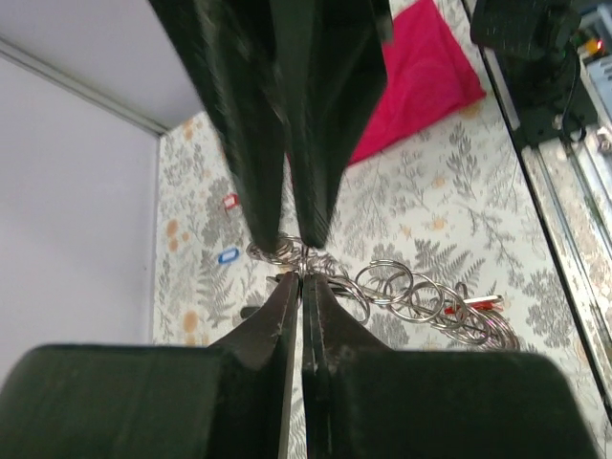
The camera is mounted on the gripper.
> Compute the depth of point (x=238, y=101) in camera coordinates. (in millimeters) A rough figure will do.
About 113 millimetres
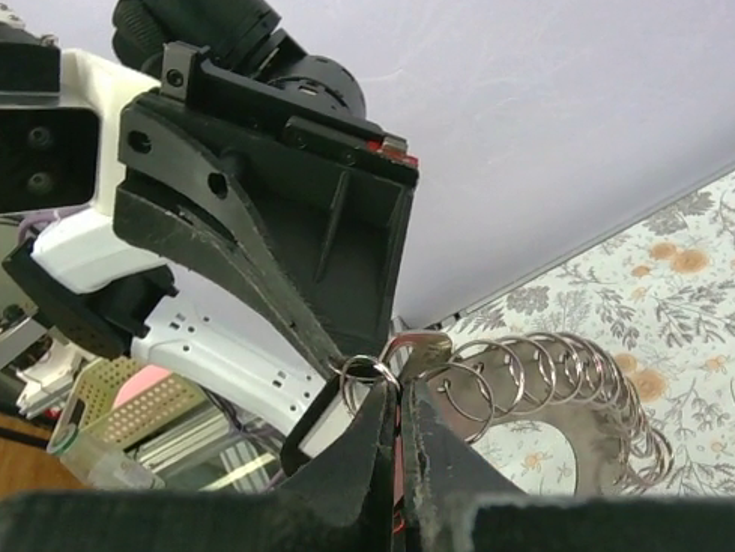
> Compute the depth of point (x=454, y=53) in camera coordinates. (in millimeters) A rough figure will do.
About 701 millimetres
